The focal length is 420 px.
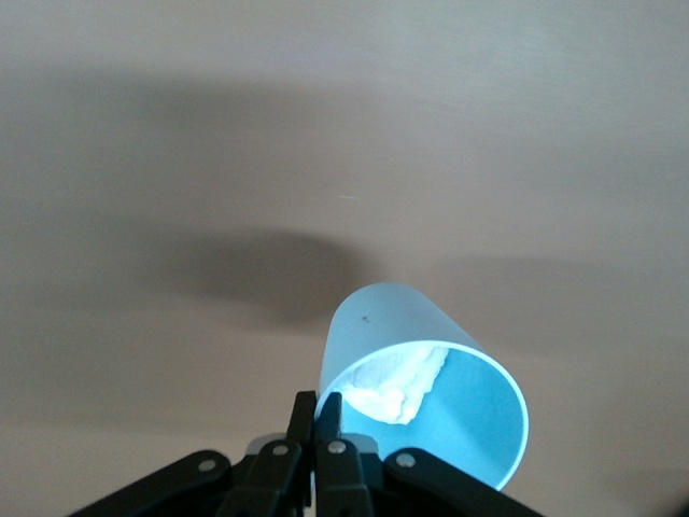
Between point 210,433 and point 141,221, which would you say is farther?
point 210,433

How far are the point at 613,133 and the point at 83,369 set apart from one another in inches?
15.73

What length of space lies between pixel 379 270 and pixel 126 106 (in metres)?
0.182

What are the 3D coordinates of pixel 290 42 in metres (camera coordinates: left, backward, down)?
(0.031, -0.224, -0.118)

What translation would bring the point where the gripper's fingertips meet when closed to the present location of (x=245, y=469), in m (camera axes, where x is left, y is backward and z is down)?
(0.017, 0.049, -0.002)

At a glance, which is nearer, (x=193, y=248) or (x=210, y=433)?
(x=193, y=248)

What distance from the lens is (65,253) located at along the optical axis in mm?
275

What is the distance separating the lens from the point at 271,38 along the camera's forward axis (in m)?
0.224

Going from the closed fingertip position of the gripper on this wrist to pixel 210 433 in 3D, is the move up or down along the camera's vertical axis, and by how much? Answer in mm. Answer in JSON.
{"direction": "down", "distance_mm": 84}

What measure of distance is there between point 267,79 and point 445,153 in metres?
0.111

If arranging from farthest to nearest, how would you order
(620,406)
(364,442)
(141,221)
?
1. (620,406)
2. (141,221)
3. (364,442)

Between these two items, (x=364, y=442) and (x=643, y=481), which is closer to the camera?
(x=364, y=442)

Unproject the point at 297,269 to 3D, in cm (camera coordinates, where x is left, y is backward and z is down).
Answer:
(3.3, -28.1, 0.6)

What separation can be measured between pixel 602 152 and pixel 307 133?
0.178m

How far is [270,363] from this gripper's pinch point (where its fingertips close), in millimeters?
158

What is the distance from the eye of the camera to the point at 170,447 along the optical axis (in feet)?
1.149

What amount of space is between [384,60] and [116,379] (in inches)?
11.73

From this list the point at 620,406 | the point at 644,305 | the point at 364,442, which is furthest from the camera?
the point at 620,406

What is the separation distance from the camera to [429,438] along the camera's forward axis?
186 mm

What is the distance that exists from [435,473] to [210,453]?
0.059 meters

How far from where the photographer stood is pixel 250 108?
0.783ft

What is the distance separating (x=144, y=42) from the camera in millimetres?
224

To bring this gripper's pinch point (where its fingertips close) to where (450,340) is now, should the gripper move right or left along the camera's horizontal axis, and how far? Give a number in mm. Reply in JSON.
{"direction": "right", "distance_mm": 45}

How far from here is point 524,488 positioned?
0.374 m

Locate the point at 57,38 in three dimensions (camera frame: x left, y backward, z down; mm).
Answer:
(156, -223, -120)

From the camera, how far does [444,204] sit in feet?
0.862

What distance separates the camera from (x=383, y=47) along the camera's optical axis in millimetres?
226
